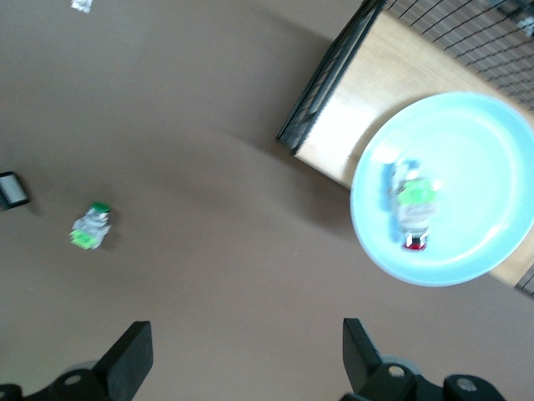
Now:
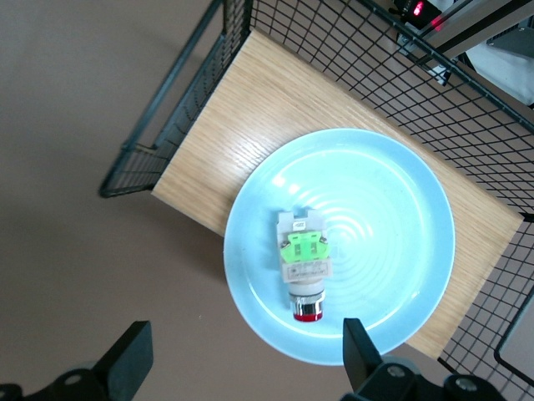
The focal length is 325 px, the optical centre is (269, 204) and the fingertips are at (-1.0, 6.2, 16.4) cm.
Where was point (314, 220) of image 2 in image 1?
[425, 171]
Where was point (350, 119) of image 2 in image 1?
[454, 84]
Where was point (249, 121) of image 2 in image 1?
[370, 90]
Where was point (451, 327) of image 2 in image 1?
[529, 260]
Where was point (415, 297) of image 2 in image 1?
[502, 234]
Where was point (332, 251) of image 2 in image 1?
[433, 196]
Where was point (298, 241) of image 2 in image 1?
[412, 187]
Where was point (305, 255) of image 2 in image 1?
[418, 199]
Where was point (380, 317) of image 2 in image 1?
[470, 249]
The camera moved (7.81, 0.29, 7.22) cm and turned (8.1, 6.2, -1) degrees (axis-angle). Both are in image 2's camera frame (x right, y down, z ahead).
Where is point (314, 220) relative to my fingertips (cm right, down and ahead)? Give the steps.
In image 1: (425, 171)
Lens distortion: small
Without the rotation = (425, 171) rotated by (-8.1, -6.2, 1) degrees = (383, 220)
Disparity in x = 383 - 314 = 69 px
Pixels from centre = 383 - 269 = 114 px
Depth = (focal length × move right - pixels from centre × move ahead) / disparity = (325 × 7.81 - 114 × 7.22) / 69 = (2538.25 - 823.08) / 69 = 1715.17 / 69 = 24.9 cm
Right of the camera = (x - centre x) × depth / focal length = (314 - 269) × 24.9 / 325 = 3.4 cm
Down from the camera = (y - centre y) × depth / focal length = (220 - 204) × 24.9 / 325 = 1.2 cm
Offset = (right, down, depth) - fingertips = (3.4, 1.2, 24.9) - (-1.0, 6.2, 16.4) = (4.4, -5.0, 8.5) cm
Would closing now pinch that exact spot? no
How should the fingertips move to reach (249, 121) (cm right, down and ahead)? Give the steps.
In image 1: (370, 90)
Lens distortion: small
Without the rotation = (370, 90) rotated by (-8.1, -6.2, 1) degrees = (331, 143)
Disparity in x = 331 - 249 = 82 px
Pixels from centre = 331 - 269 = 62 px
Depth = (focal length × move right - pixels from centre × move ahead) / disparity = (325 × 7.81 - 62 × 7.22) / 82 = (2538.25 - 447.64) / 82 = 2090.61 / 82 = 25.5 cm
Right of the camera = (x - centre x) × depth / focal length = (249 - 269) × 25.5 / 325 = -1.6 cm
Down from the camera = (y - centre y) × depth / focal length = (121 - 204) × 25.5 / 325 = -6.5 cm
Offset = (right, down, depth) - fingertips = (-1.6, -6.5, 25.5) - (-1.0, 6.2, 16.4) = (-0.6, -12.7, 9.1) cm
Would closing now pinch that exact spot? no
